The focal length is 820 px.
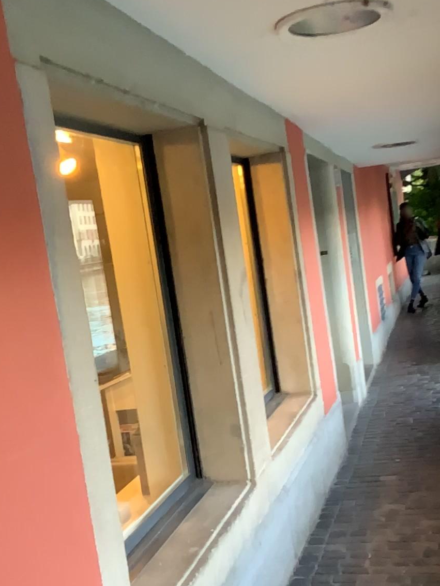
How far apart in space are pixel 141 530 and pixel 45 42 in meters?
1.56

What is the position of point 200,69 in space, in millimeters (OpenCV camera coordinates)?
(-74, -843, 3157)

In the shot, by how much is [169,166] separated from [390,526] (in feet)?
6.47

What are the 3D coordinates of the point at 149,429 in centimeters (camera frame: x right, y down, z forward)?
(-28, 54, 322)

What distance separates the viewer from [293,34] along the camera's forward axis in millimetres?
2786

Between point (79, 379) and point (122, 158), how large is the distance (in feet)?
5.07

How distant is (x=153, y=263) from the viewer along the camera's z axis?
3.19 m

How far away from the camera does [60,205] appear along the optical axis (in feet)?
6.06

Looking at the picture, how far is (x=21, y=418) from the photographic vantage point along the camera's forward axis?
1.60 meters

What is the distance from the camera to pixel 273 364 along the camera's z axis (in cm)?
468

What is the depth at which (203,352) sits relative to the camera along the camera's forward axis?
3.15 metres

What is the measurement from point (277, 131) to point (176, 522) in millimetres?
2428

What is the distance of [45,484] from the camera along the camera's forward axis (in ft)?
5.39

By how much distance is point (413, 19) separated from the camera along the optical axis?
110 inches

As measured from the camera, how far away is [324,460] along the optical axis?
459cm

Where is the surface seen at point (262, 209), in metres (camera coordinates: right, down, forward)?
(0.23, -0.46, 4.54)
